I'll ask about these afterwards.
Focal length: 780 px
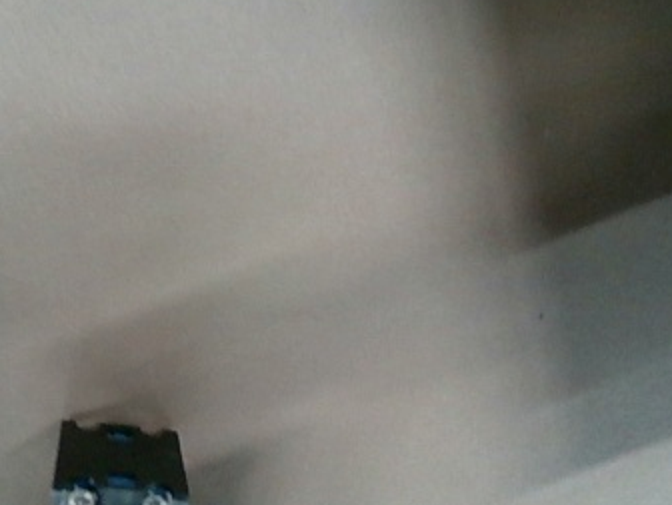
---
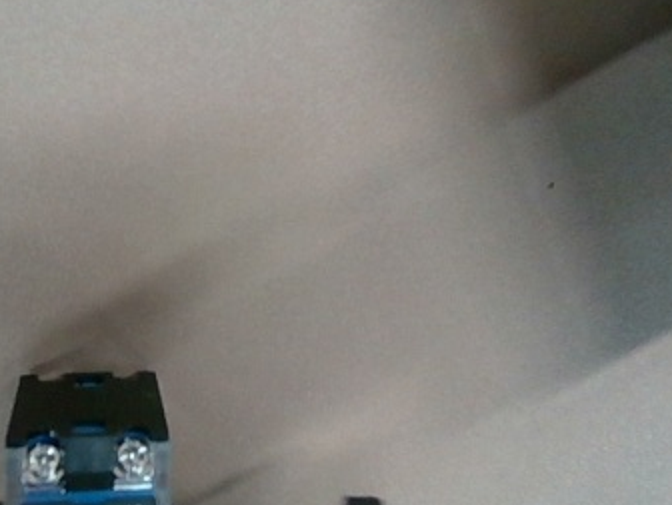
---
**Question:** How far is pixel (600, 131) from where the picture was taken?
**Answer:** Around 18.0 cm

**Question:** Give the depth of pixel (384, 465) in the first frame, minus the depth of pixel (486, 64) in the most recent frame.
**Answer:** 4.5 cm

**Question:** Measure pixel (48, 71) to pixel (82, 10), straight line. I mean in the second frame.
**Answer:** Around 1.3 cm

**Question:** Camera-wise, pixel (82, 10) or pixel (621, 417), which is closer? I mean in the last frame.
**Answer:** Pixel (82, 10)

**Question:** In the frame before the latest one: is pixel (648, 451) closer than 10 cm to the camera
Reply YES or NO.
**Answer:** NO

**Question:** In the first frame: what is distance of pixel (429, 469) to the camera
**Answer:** Around 21.6 cm

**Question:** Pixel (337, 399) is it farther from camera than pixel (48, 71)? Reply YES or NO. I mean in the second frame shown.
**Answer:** YES

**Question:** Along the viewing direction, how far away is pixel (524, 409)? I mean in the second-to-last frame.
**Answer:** Around 21.7 cm

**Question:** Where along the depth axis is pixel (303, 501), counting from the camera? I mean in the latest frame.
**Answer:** Around 19.0 cm

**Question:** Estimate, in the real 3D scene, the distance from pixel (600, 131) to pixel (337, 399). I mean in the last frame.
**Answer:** Around 8.4 cm

